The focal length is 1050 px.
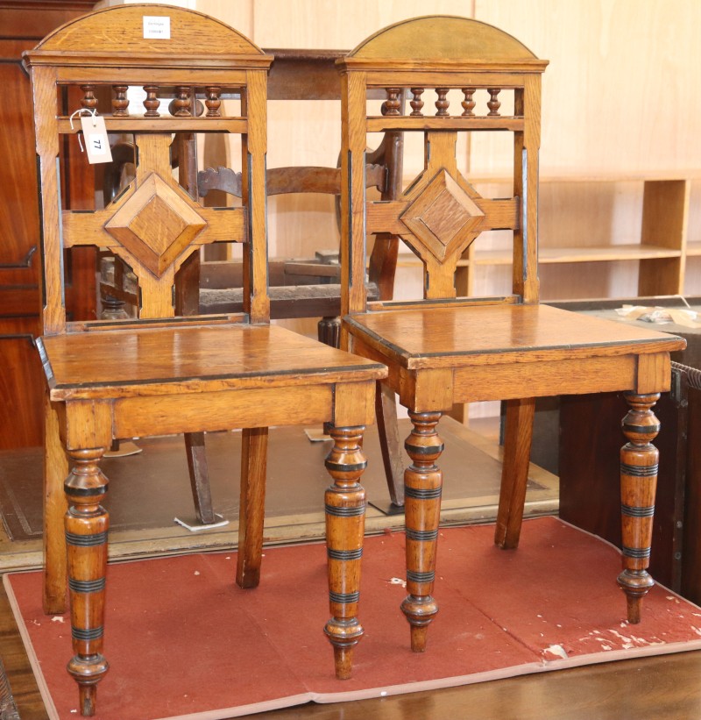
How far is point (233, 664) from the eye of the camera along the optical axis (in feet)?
5.74

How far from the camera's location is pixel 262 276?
1.99m

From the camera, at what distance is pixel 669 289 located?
4.14m

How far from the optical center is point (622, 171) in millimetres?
4148

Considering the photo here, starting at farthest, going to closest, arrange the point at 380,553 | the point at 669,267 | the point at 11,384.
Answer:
the point at 669,267
the point at 11,384
the point at 380,553

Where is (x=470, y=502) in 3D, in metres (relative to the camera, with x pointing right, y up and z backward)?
(0.29, -0.34, -2.54)

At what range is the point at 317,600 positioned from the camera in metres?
2.02

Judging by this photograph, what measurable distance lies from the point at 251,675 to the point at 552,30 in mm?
3202

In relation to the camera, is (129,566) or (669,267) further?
(669,267)

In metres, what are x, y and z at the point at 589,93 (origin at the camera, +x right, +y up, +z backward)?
(0.97, 1.08, -4.26)

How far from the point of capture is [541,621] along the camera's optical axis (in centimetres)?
191

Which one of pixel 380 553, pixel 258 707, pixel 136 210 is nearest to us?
pixel 258 707

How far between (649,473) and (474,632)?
0.42 meters

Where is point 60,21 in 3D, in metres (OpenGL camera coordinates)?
(-0.78, 0.92, -2.84)

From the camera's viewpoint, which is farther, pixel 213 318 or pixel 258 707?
pixel 213 318

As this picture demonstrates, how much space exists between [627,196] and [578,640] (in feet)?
9.79

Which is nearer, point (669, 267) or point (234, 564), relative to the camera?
point (234, 564)

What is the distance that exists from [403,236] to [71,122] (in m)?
0.67

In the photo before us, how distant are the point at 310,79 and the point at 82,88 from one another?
73 centimetres

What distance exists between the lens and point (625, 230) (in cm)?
448

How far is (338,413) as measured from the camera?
5.28 ft

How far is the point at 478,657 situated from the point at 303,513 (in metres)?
0.78

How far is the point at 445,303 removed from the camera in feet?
7.02
